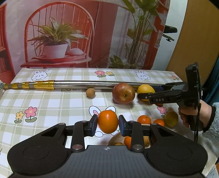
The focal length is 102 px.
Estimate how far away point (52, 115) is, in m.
0.21
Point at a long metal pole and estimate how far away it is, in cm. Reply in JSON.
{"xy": [84, 85], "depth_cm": 28.8}
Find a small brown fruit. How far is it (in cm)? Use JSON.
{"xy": [90, 92], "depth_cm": 27.1}
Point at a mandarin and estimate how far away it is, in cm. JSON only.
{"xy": [108, 121], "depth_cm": 13.1}
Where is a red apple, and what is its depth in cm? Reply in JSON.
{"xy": [123, 93], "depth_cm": 25.2}
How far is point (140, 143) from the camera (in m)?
0.06
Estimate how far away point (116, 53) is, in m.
0.58
